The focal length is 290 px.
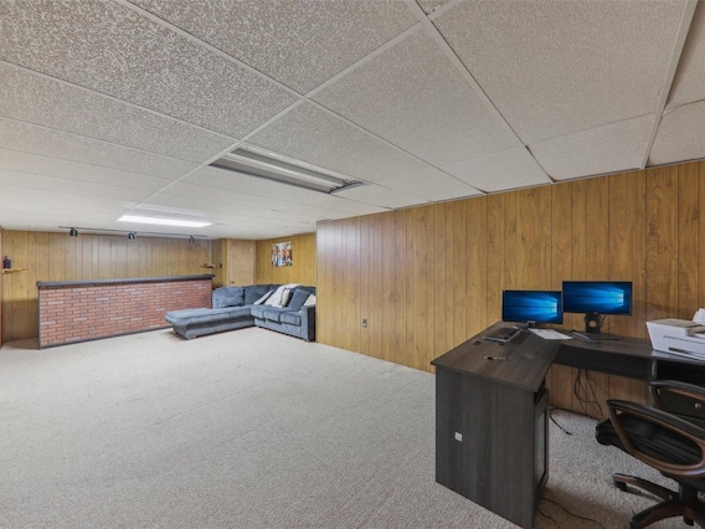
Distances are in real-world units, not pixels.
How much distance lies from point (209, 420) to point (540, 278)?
136 inches

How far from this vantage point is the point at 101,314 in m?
5.83

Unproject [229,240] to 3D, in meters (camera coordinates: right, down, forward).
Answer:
(-3.18, -0.64, 7.76)

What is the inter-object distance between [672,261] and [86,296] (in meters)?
8.29

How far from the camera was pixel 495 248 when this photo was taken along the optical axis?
3.13 metres

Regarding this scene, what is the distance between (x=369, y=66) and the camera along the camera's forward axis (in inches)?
44.6

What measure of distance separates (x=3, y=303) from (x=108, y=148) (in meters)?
6.34

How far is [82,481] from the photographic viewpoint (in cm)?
199

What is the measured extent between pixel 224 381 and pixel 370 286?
229 centimetres

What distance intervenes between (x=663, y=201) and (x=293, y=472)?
350 centimetres

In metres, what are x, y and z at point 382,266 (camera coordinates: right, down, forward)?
(0.47, 0.02, 4.27)

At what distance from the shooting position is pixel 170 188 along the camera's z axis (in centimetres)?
287

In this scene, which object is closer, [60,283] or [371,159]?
[371,159]

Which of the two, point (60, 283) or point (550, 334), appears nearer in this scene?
point (550, 334)

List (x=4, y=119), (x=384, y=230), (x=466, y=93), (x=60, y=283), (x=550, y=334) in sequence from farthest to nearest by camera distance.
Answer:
(x=60, y=283)
(x=384, y=230)
(x=550, y=334)
(x=4, y=119)
(x=466, y=93)

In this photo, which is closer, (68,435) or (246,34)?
(246,34)

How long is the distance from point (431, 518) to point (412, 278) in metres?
2.65

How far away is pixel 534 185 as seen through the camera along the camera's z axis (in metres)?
2.77

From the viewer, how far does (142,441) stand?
7.95 feet

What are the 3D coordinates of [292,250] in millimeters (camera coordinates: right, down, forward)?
(-1441, -355, 7221)

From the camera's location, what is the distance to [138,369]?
412 cm

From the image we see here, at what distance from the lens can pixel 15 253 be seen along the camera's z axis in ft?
19.0

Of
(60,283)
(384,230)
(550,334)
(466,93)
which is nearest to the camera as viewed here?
(466,93)
